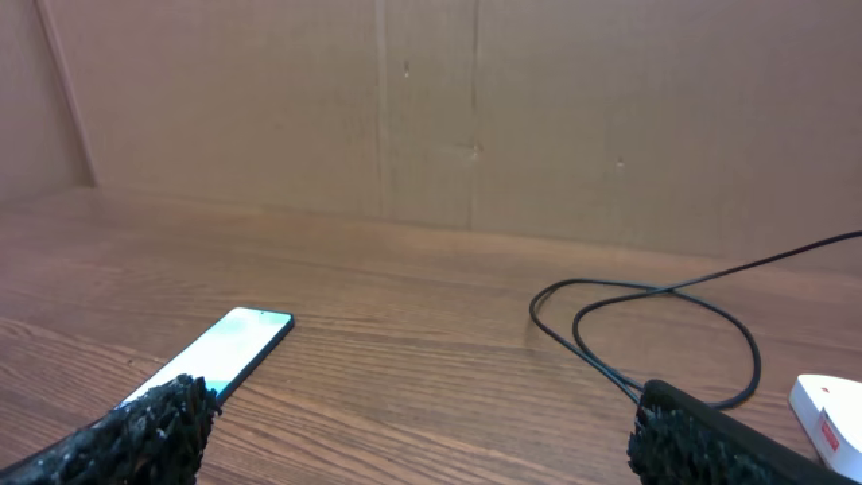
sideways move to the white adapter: right: 277 mm
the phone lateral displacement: left: 185 mm
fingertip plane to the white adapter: 162 mm
